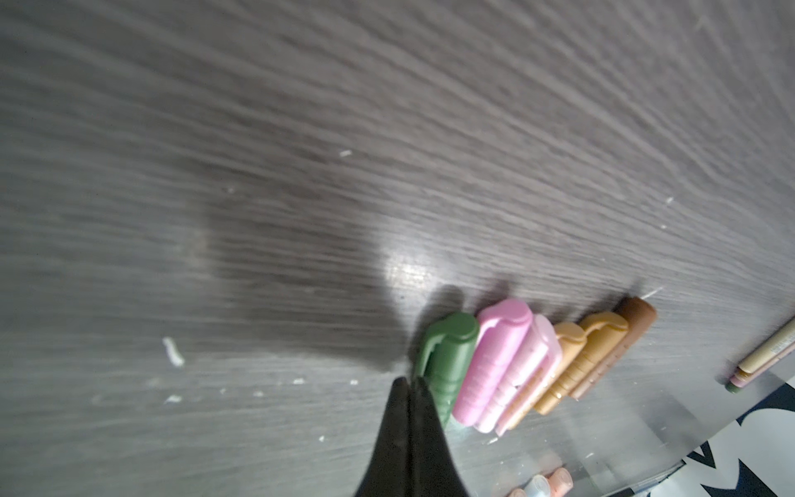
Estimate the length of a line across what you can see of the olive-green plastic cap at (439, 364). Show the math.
Physical span ≈ 1.8 cm
Edge pixels: (416, 356), (465, 373)
Span in the image = sqrt((465 - 416)^2 + (373 - 356)^2) = 52 px
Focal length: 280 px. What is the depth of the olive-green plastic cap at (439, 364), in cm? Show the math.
Distance = focal length * physical span / span in the image = 280 * 1.8 / 52 = 9.7 cm
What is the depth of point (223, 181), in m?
0.05
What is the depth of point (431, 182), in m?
0.07
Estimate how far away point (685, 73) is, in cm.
7.5
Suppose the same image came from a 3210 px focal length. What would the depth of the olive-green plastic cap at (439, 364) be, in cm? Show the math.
Distance = focal length * physical span / span in the image = 3210 * 1.8 / 52 = 111.1 cm
